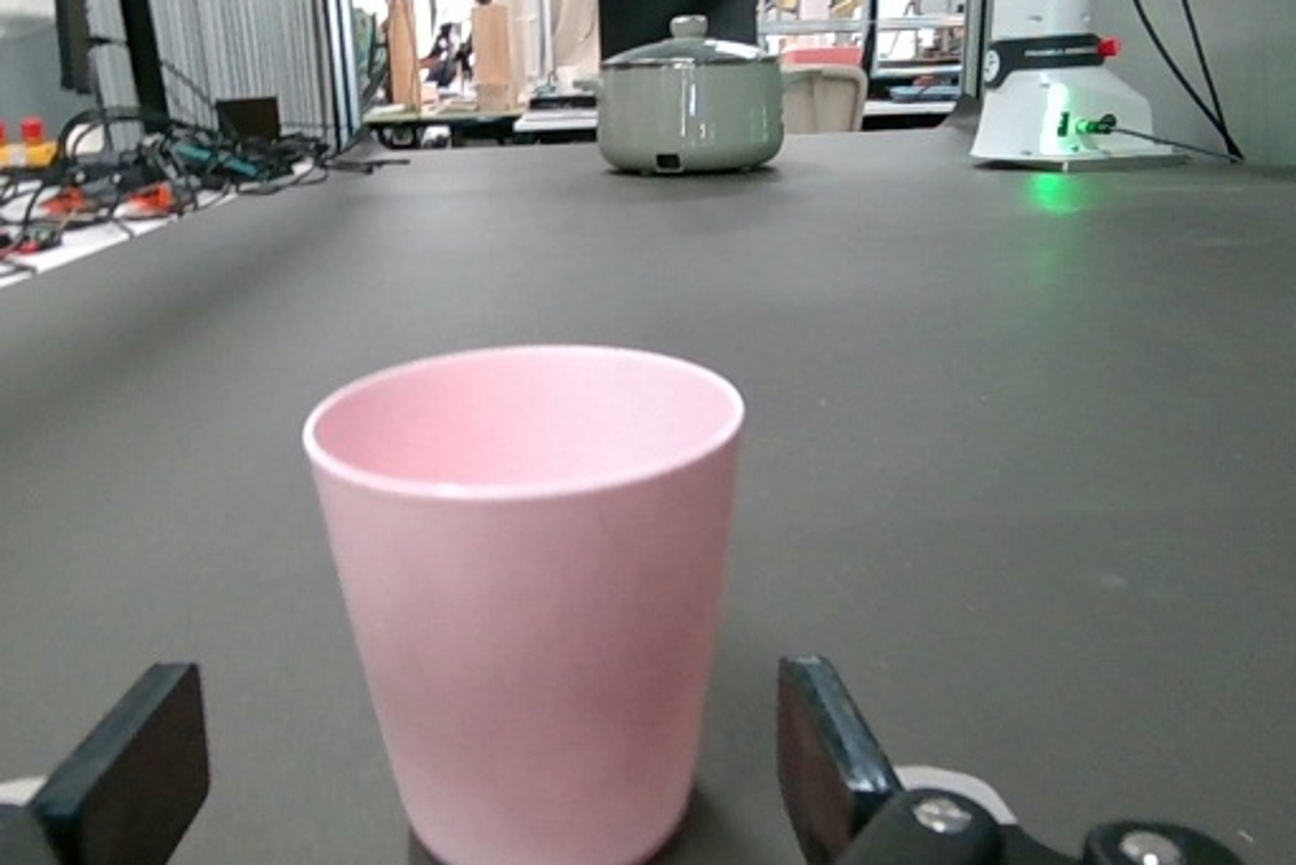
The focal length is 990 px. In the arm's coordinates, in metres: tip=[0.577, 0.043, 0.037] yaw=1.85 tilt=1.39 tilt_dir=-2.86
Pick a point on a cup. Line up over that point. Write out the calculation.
Cup: at (528, 604)
Spot straight below the gripper: (509, 840)
Gap right in the image ≈ 0.007 m
Gap up in the image ≈ -0.015 m (as if seen from straight overhead; perspective puts the point's pixel above the landing spot)
Image right, in the arm's axes = (cos(yaw), sin(yaw)) = (cos(1.85), sin(1.85)) = (-0.276, 0.961)
Image up, in the arm's axes = (-sin(yaw), cos(yaw)) = (-0.961, -0.276)
Move = gap right · image right + gap up · image up = 0.007 · (-0.276, 0.961) + (-0.015) · (-0.961, -0.276) = (0.012, 0.011) m
Target = tip + move = (0.577, 0.043) + (0.012, 0.011) = (0.589, 0.054) m
Length of the move = √(0.012² + 0.011²) = 0.016 m
Lined up before the move (within 0.02 m)? 0.016 < 0.02, so yes
